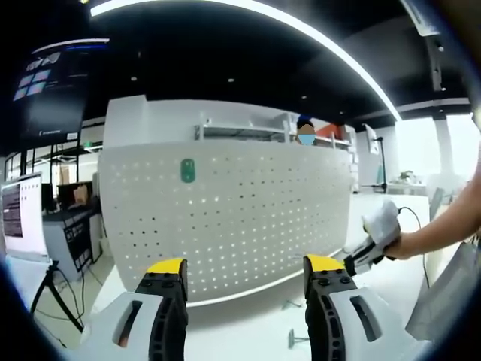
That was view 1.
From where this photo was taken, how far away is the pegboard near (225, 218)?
0.31 m.

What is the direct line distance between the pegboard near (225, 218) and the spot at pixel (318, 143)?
3.75 m.

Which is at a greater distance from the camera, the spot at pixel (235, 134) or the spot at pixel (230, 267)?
The spot at pixel (235, 134).

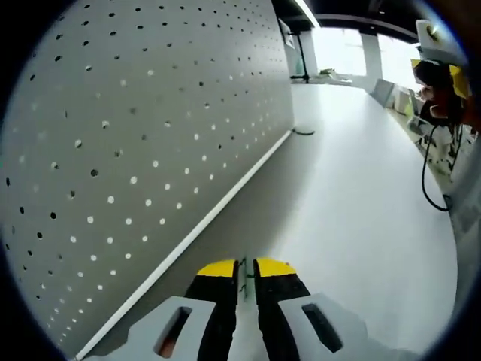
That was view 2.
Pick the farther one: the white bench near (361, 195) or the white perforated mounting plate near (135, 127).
The white bench.

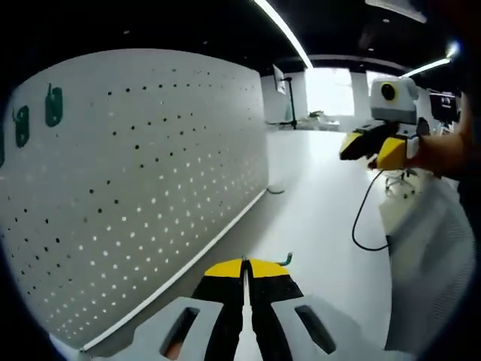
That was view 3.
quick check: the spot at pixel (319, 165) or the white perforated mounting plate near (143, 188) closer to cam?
The white perforated mounting plate near (143, 188).

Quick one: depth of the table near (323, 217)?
0.35 m.

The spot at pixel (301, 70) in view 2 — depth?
1.49 m.

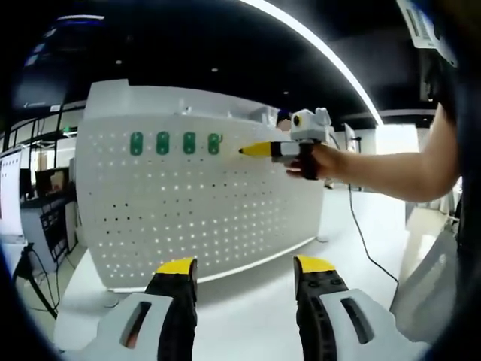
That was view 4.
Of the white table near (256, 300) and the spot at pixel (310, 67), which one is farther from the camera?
The spot at pixel (310, 67).

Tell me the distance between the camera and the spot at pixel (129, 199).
0.24 m.

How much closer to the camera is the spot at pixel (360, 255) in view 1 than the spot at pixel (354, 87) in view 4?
1.78 m.

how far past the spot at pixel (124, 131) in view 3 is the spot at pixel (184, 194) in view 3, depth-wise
0.10 m.

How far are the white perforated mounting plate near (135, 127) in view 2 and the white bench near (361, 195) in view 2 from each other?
0.26 m.

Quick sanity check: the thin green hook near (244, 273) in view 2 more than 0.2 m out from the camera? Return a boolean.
False

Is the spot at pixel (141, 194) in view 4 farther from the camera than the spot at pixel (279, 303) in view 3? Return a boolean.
True

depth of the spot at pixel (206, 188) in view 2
0.18 m.

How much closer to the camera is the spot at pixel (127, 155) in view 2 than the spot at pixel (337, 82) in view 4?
2.25 m.

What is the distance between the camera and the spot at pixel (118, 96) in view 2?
0.08 m.

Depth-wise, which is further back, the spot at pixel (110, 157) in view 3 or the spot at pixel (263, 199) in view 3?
The spot at pixel (263, 199) in view 3.

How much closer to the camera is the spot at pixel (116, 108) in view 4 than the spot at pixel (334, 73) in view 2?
0.64 m.

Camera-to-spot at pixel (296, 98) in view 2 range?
0.70 m.

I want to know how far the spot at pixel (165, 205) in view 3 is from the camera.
0.21 m.

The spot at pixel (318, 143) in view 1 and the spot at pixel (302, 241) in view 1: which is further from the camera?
The spot at pixel (318, 143) in view 1.

